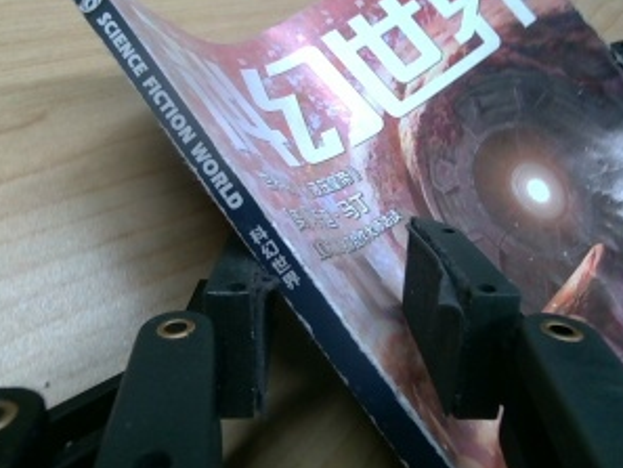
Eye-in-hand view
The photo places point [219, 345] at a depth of 0.069 m.
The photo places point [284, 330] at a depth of 0.100 m.
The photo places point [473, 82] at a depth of 0.163 m.
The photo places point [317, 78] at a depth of 0.138 m.
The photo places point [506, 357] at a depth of 0.074 m.
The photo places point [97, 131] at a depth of 0.124 m.
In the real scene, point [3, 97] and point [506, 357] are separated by 0.135 m, point to point.
